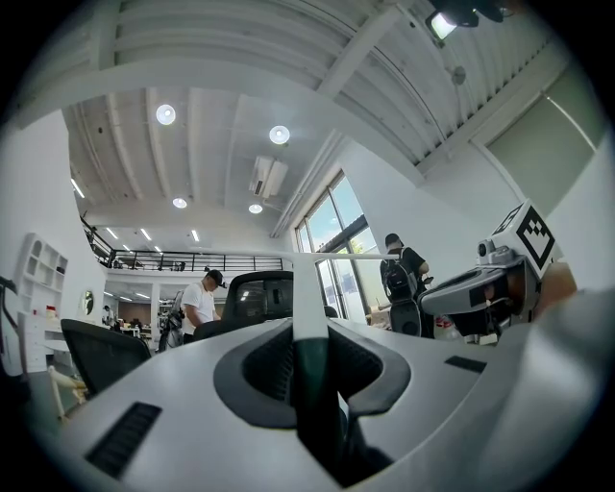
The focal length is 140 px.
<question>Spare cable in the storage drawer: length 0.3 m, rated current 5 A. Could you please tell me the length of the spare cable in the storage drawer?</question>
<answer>The spare cable in the storage drawer is 0.3 m long.</answer>
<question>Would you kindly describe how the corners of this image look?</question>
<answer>Dark, with heavy fisheye vignetting.</answer>
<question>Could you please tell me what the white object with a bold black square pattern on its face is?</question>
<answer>It is a fiducial marker, a printed tag of the kind cameras use for tracking.</answer>
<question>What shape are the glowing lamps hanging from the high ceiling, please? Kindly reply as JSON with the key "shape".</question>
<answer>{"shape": "round"}</answer>
<question>Say which is nearer to the lens: the spot at pixel (247, 199) or the spot at pixel (318, 193). Return JSON.</question>
<answer>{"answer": "spot at pixel (318, 193)"}</answer>
<question>I want to know how far the spot at pixel (351, 220) is from the camera. [m] Return JSON.</question>
<answer>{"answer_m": 3.7}</answer>
<question>Would you say the spot located at (308, 287) lies more than 0.054 metres from where the camera is? Return JSON.</question>
<answer>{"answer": true}</answer>
